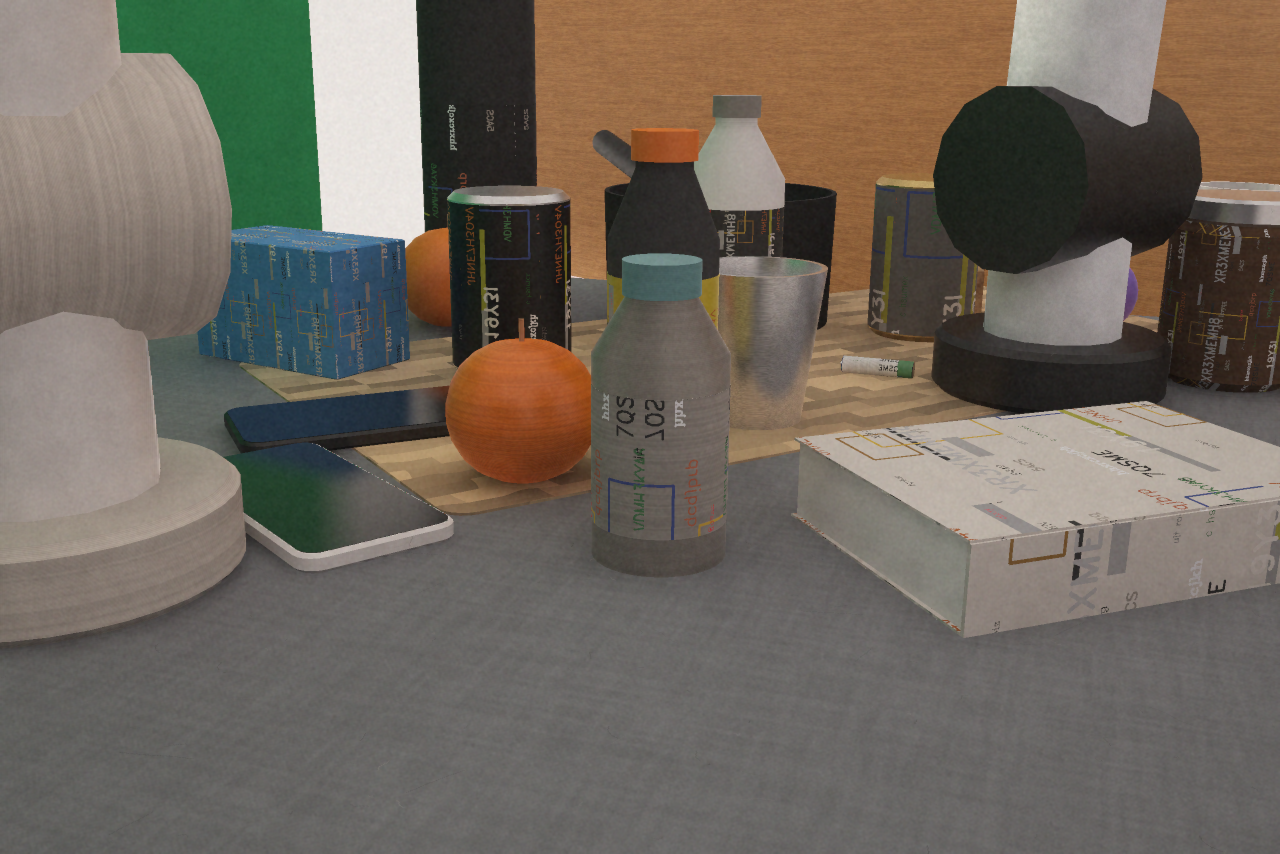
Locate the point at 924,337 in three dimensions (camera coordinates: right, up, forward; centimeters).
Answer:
(19.6, 6.2, 87.3)

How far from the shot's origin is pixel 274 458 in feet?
1.930

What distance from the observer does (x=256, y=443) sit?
60.8 centimetres

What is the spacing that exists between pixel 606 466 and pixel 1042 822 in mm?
209

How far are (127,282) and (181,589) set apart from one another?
108mm

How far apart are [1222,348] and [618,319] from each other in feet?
1.453

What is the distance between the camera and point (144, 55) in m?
0.446

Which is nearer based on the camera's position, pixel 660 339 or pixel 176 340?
pixel 660 339

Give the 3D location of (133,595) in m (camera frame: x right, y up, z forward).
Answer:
(-0.171, -0.057, 0.428)

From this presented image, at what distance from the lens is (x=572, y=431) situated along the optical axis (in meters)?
0.554

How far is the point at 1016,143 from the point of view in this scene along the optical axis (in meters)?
0.678

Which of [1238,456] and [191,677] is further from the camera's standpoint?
[1238,456]

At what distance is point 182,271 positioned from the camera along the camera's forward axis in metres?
0.437

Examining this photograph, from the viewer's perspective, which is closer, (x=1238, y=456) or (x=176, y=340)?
(x=1238, y=456)

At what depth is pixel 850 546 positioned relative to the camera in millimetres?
501

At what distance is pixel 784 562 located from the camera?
0.493 m

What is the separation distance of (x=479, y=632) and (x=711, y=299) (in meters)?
0.204
